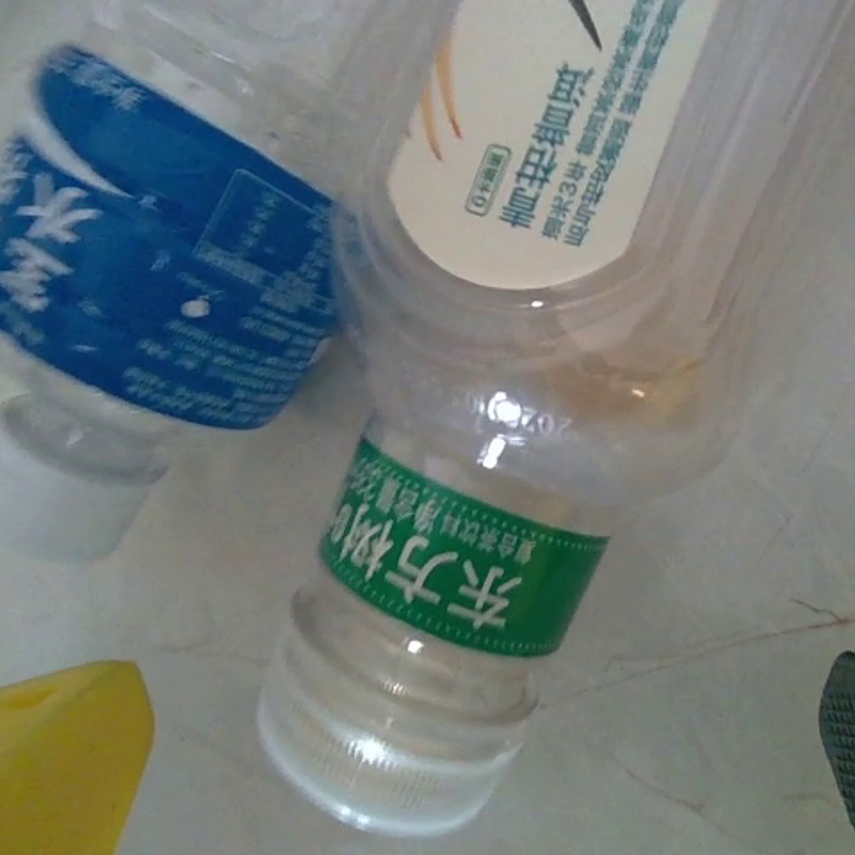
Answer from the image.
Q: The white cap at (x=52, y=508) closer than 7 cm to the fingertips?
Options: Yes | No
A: No
